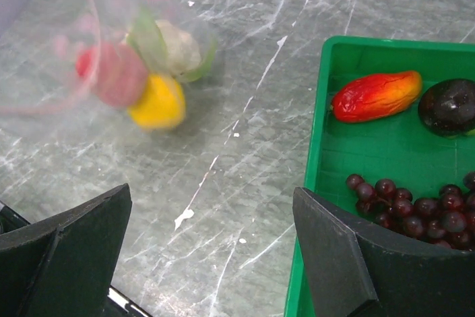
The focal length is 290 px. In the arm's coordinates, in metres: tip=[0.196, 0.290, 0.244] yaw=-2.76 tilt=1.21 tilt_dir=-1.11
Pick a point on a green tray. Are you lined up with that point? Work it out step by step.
Green tray: pixel (387, 148)
Spot straight below the gripper: (257, 232)
Error right in the image ≈ 0.166 m
Error up in the image ≈ 0.098 m
Image right, in the arm's axes = (cos(yaw), sin(yaw)) = (cos(-2.76), sin(-2.76)) = (-0.928, -0.372)
Image up, in the arm's axes = (-sin(yaw), cos(yaw)) = (0.372, -0.928)
Move = error right * image right + error up * image up = 0.166 * (-0.928, -0.372) + 0.098 * (0.372, -0.928) = (-0.118, -0.153) m
Target = tip + move = (0.196, 0.290) + (-0.118, -0.153) = (0.078, 0.137) m
Length of the move = sqrt((-0.118)^2 + (-0.153)^2) = 0.193 m
Lined up (within 0.02 m)? 0.193 >= 0.02, so no
